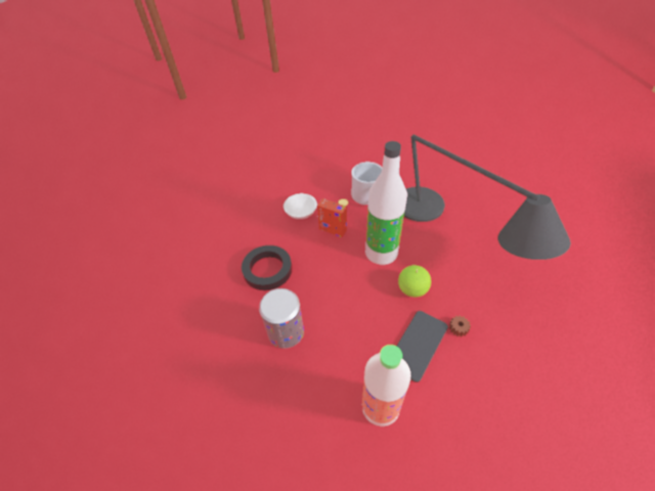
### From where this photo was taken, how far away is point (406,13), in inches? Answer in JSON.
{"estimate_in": 74.0}

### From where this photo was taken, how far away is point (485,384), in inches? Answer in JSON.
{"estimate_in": 27.9}

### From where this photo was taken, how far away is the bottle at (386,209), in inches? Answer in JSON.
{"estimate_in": 29.9}

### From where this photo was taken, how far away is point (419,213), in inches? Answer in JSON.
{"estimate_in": 38.3}

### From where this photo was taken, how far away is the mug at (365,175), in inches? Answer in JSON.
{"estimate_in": 41.4}

